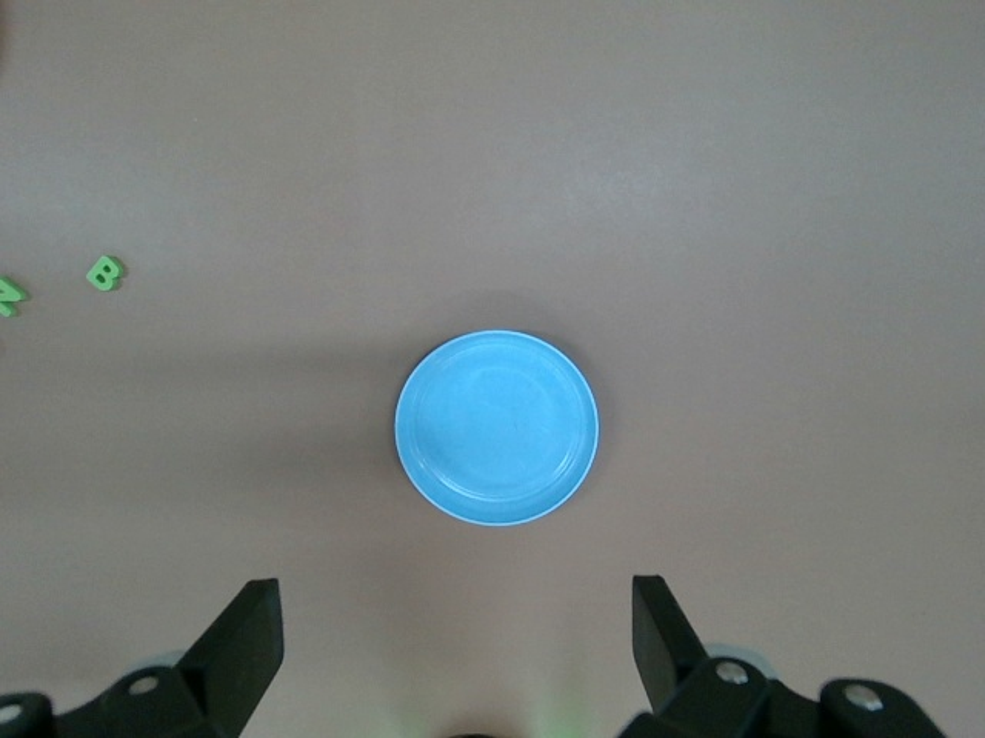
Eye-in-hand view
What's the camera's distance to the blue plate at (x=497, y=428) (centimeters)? About 59.5 centimeters from the camera.
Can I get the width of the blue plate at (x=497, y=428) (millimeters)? About 198 millimeters, judging by the image.
